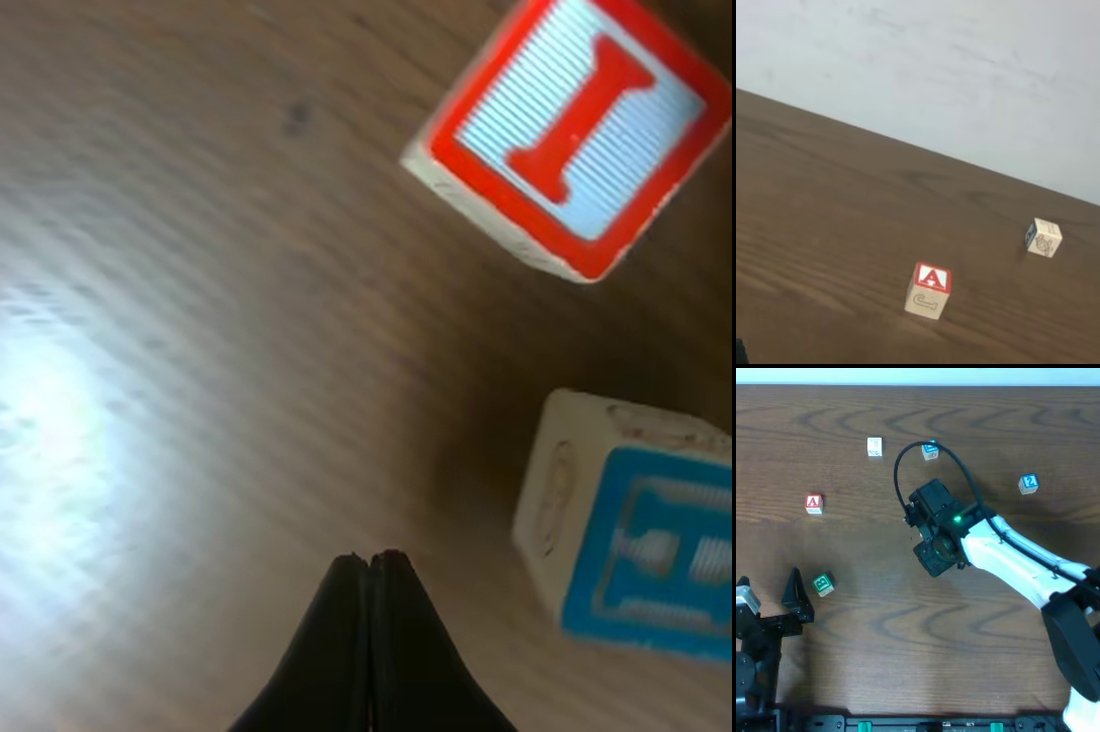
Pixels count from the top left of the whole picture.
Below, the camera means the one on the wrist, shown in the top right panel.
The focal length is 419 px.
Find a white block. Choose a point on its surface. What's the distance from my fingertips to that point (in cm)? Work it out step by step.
Where the fingertips would meet: at (932, 361), depth ≈ 9.5 cm
White block: at (1043, 237), depth ≈ 45.7 cm
Ahead = object depth − fingertip depth = 45.7 − 9.5 = 36.2 cm
Right of the fingertips ≈ 11.8 cm
Down from the fingertips ≈ -0.8 cm
Total distance = √(ahead² + right² + down²) = √(36.2² + 11.8² + (-0.8)²) = 38.1 cm
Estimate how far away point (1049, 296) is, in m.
0.414
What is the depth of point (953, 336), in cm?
33.2
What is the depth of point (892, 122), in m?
0.631
